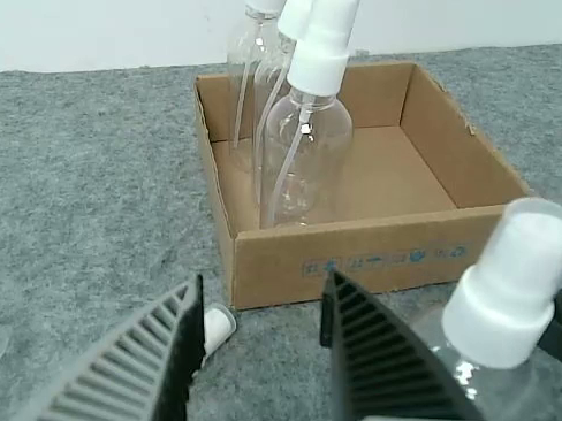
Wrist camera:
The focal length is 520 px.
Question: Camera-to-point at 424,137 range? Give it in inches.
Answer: It's roughly 14.6in from the lens.

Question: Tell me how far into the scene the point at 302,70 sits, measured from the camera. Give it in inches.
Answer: That's 8.5in.

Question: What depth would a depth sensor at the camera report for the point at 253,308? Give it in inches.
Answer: 10.7in.

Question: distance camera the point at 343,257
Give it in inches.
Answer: Around 10.0in.

